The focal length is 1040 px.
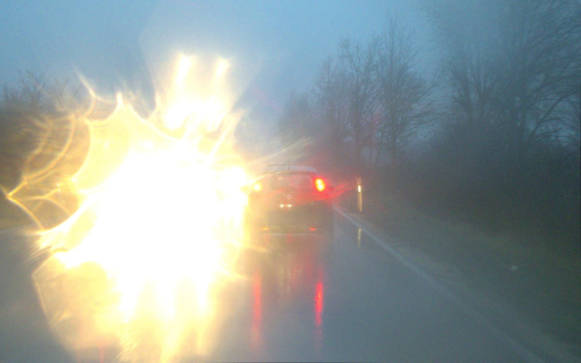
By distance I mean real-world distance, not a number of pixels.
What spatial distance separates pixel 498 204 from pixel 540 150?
4.45m

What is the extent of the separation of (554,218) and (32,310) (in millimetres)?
16759

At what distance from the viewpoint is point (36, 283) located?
503 inches

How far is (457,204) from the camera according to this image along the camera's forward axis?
3245 cm

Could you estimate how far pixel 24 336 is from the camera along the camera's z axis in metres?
8.98

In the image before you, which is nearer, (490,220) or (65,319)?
(65,319)

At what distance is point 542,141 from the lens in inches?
1063

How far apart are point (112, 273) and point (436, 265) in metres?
4.80

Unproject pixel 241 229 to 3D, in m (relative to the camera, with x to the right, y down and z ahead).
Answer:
(-0.82, 0.90, 18.16)

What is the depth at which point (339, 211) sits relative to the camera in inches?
711

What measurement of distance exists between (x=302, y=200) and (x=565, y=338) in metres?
9.03

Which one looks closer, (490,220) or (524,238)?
(524,238)

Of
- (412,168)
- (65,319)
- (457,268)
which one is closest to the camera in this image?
(65,319)

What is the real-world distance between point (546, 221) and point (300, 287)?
9352 mm

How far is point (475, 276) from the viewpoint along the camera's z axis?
14.6m

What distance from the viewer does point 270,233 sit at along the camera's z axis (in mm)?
18107

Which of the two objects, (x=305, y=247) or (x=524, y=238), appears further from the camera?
(x=524, y=238)

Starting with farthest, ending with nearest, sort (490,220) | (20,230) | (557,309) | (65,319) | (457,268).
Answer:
(490,220)
(20,230)
(457,268)
(557,309)
(65,319)

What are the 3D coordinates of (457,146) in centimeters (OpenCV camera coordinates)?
(547, -101, 3348)

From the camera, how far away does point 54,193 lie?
103 ft

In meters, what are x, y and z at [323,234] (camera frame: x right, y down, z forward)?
(0.60, 1.00, 18.20)

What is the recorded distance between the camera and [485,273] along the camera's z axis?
1482 centimetres

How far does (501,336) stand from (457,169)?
2350 centimetres
